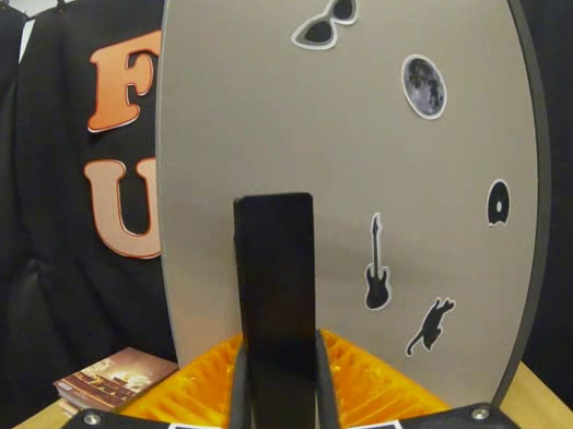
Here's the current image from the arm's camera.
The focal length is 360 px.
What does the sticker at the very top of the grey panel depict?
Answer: A pair of sunglasses
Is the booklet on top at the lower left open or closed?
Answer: Closed
If I drew a straight line from the point at column 71, row 286 to the booklet at column 113, row 379, how long would it be? Answer in a sentence.
Answer: The 3D distance between the point at column 71, row 286 and the booklet at column 113, row 379 comes to 45cm.
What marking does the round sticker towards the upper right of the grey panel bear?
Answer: It bears a mottled grey image resembling the surface of the moon.
Measure how far the point at column 335, row 138 and the dark upright handle at column 276, row 312 are from each other. Answer in a sentence.
Answer: Measured in 3D, the distance from the point at column 335, row 138 to the dark upright handle at column 276, row 312 is 11cm.
How far off is the dark upright handle at column 276, row 312 from whoever took this picture? Answer in a sentence.
Answer: The camera sees the dark upright handle at column 276, row 312 at a depth of 14cm.
Need to know if the booklet at column 113, row 379 is further from the camera than the point at column 335, row 138.
Answer: Yes.
